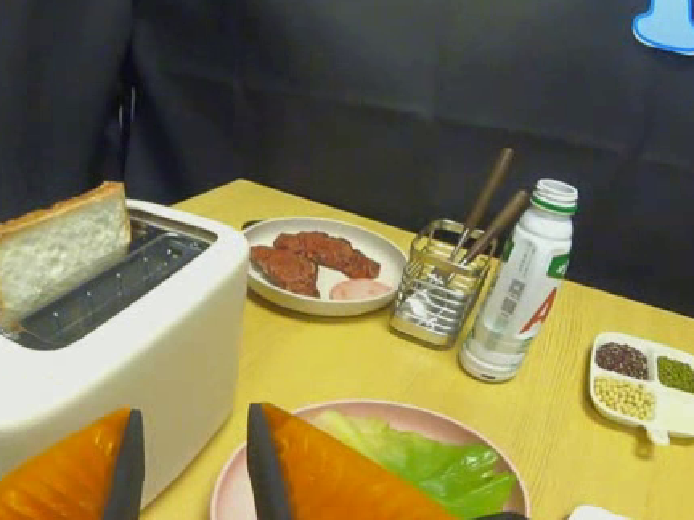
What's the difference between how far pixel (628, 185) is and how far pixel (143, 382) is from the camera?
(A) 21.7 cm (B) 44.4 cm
(B)
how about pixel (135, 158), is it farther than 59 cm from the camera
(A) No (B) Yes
(B)
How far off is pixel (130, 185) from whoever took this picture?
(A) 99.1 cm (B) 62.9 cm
(A)
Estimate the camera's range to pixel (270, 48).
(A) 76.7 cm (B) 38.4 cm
(A)
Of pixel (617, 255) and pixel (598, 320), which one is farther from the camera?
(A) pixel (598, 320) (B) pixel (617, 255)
(B)
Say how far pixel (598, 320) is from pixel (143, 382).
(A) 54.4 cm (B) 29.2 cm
(A)
